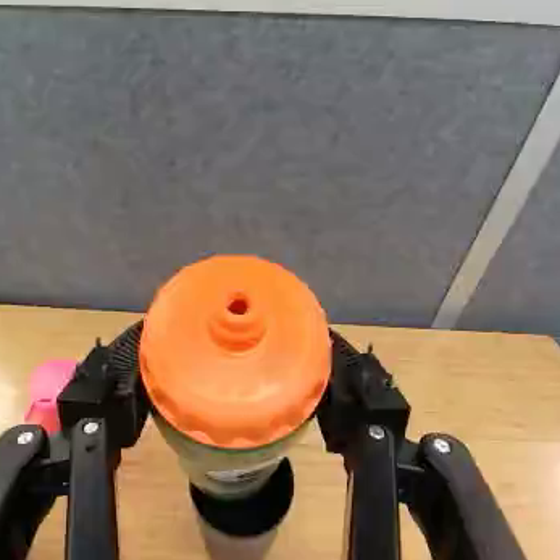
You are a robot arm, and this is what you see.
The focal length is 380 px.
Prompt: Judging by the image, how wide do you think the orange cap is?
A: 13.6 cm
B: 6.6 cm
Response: B

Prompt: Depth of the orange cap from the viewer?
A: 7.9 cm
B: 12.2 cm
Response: B

